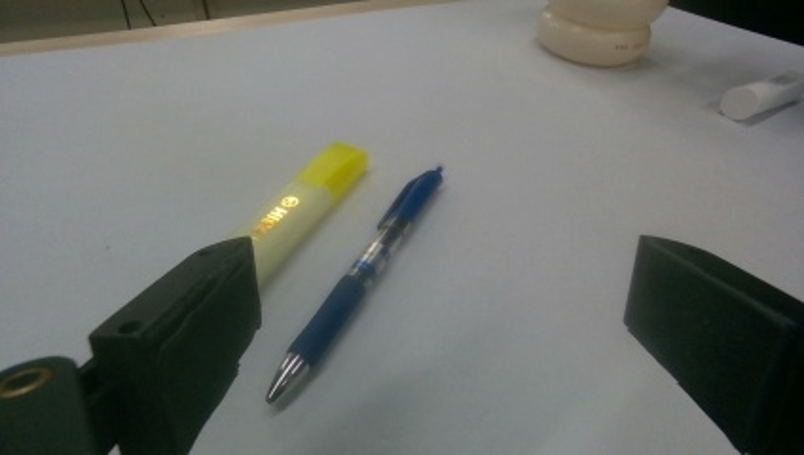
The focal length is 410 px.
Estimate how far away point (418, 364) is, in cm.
15.4
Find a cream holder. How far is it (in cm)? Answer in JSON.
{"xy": [596, 31], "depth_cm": 34.9}
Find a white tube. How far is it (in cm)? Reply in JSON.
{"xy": [759, 97], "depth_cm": 30.1}
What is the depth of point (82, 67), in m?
0.301
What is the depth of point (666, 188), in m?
0.246
